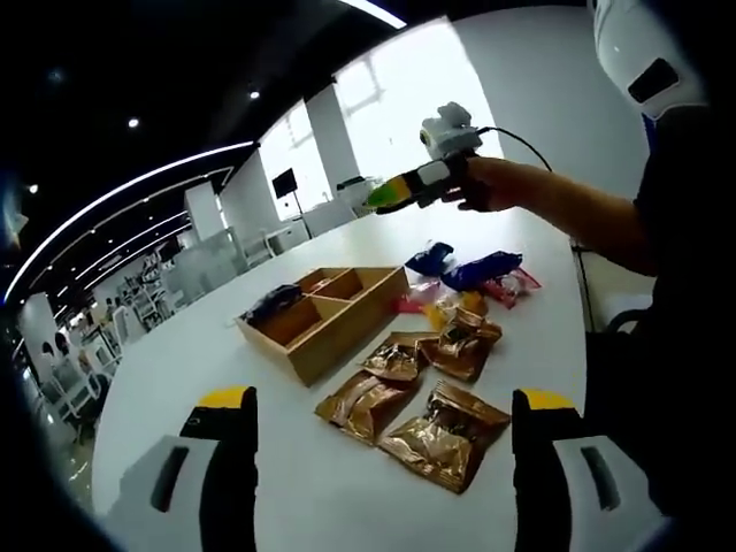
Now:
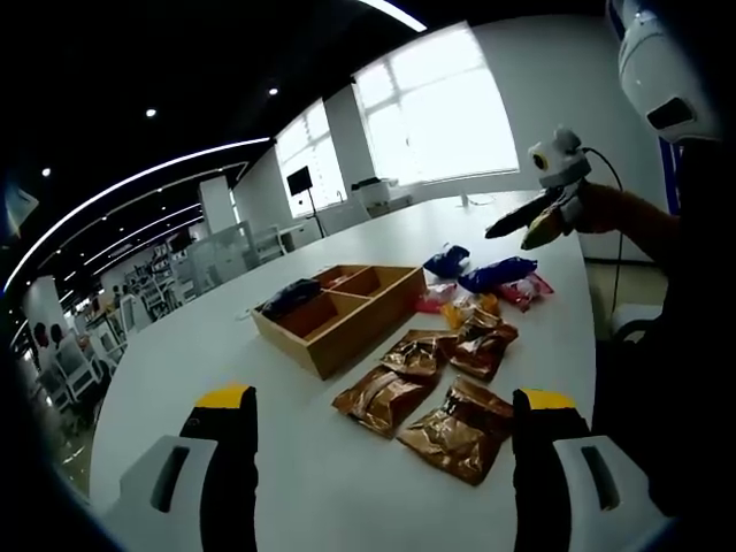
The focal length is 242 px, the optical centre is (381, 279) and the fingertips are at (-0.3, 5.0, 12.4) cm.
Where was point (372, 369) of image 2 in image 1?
[353, 375]
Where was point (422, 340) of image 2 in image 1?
[404, 343]
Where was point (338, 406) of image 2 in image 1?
[320, 414]
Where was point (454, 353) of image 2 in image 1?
[437, 356]
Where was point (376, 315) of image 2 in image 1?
[358, 318]
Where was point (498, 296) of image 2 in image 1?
[482, 293]
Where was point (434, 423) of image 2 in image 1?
[415, 430]
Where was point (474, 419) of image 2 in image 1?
[456, 425]
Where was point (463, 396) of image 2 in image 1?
[445, 401]
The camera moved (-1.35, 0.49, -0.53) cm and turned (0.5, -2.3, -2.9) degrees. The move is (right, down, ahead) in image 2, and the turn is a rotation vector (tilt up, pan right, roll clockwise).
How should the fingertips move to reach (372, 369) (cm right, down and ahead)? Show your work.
In image 1: (353, 375)
Lens distortion: too large to triangulate
Estimated depth ~ 21.8 cm
Right of the camera ~ -0.9 cm
Down from the camera ~ 8.5 cm
Offset = (right, down, depth) - fingertips = (-0.9, 8.5, 21.8) - (-0.3, 5.0, 12.4) = (-0.6, 3.5, 9.4) cm
Is that point where the fingertips would close? no
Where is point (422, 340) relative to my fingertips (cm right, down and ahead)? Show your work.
In image 1: (404, 343)
Lens distortion: too large to triangulate
Estimated depth ~ 24.1 cm
Right of the camera ~ 4.3 cm
Down from the camera ~ 6.3 cm
Offset = (right, down, depth) - fingertips = (4.3, 6.3, 24.1) - (-0.3, 5.0, 12.4) = (4.6, 1.3, 11.7) cm
Is that point where the fingertips would close? no
